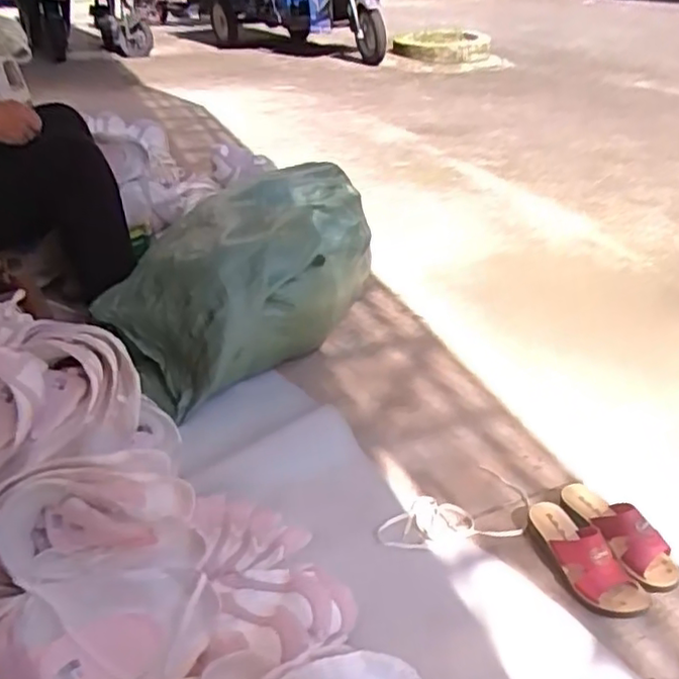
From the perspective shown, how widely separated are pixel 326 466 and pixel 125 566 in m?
0.466

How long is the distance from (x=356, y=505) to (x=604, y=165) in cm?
212.4

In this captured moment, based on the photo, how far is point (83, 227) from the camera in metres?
1.490

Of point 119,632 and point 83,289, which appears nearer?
point 119,632

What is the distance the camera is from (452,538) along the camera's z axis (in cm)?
99.5

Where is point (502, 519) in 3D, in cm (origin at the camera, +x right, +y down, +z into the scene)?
(26.7, 29.6, 101.7)

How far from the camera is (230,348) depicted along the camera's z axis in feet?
4.033

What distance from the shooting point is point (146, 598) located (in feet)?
2.339

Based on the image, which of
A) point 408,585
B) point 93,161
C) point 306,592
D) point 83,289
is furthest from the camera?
point 83,289

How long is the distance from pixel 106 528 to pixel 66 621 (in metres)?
0.103

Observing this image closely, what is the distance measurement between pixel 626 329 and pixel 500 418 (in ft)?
1.717

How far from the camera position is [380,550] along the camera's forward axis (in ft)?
3.206

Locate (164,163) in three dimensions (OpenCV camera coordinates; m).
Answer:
(-0.465, -0.473, 1.868)

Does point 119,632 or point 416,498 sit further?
point 416,498

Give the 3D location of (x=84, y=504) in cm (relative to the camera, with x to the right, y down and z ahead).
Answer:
(-27.6, 18.3, 73.9)

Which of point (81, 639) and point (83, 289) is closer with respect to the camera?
point (81, 639)

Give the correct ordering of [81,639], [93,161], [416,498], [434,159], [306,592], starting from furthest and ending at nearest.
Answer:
[434,159] > [93,161] > [416,498] > [306,592] > [81,639]

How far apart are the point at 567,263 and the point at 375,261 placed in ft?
1.894

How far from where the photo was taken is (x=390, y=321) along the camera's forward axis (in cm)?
157.8

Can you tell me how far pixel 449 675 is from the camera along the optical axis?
2.632 ft

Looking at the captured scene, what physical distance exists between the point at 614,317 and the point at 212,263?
99.5cm

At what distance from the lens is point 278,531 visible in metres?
0.859

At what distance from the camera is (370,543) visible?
98.2 centimetres
